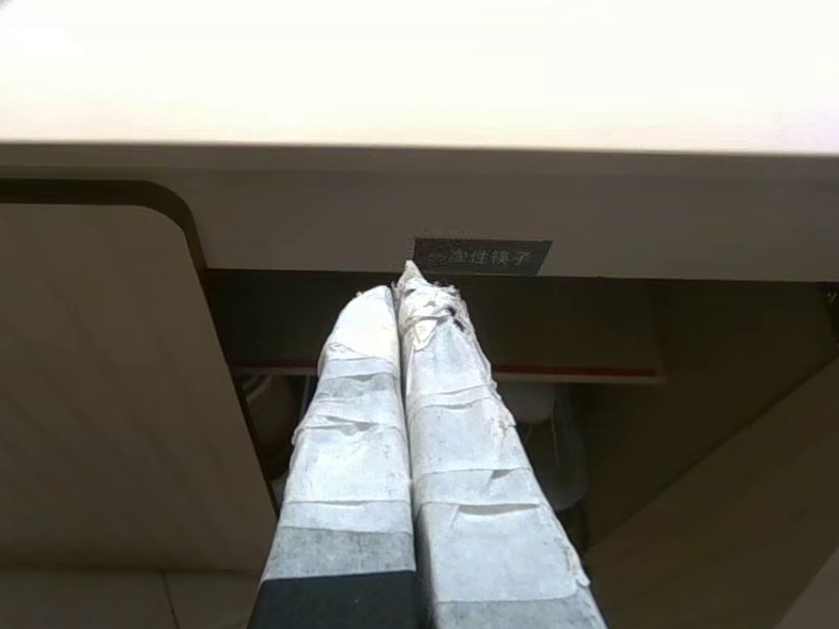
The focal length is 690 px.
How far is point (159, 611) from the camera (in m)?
1.099
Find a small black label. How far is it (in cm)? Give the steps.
Pixel: (482, 256)
Opposite edges: (411, 257), (545, 258)
Span in the image = √((545 - 411)² + (258 - 257)²) = 134 px
Real span ≈ 7.0 cm
Depth = focal length × real span / span in the image = 690 × 7.0 / 134 = 36.0 cm
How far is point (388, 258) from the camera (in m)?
0.363
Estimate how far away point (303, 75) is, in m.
0.292
